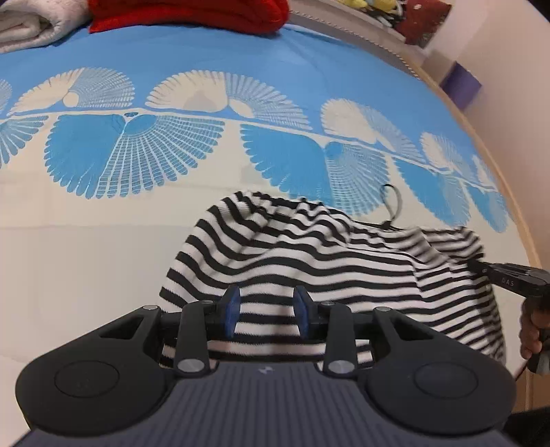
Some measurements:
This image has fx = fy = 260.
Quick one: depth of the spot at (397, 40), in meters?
0.971 m

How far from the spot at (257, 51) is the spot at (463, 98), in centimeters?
120.2 cm

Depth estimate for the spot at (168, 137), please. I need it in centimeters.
31.5 cm

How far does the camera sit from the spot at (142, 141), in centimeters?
29.9 cm

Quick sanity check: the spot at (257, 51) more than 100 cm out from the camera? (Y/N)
N

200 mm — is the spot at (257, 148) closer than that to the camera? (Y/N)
N

